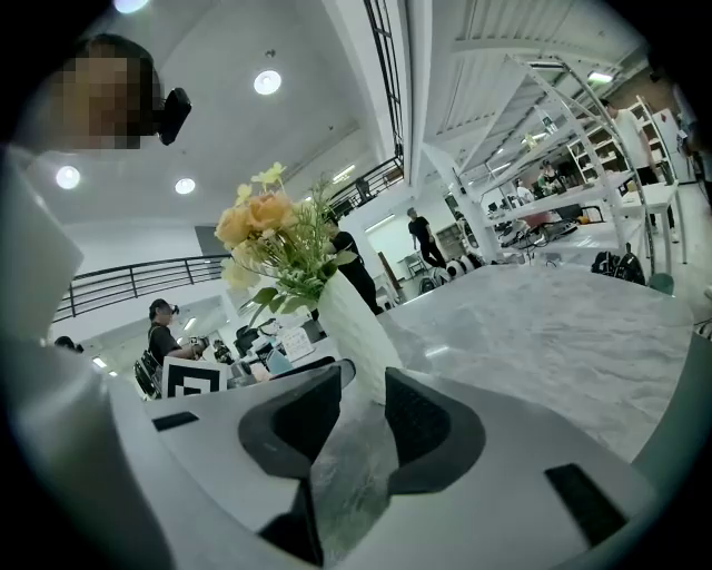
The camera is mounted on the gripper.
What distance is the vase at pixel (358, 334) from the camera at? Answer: Maybe 8.0 in.
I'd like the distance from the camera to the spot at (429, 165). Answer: 125.0 in or so.
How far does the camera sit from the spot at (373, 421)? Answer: Depth: 7.8 in.
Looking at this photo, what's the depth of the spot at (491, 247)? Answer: I'd estimate 83.8 in.
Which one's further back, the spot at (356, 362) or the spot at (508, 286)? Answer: It's the spot at (508, 286).
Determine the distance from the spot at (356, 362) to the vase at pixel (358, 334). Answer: Roughly 1.6 in in a straight line.
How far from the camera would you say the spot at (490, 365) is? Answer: Roughly 7.1 in.
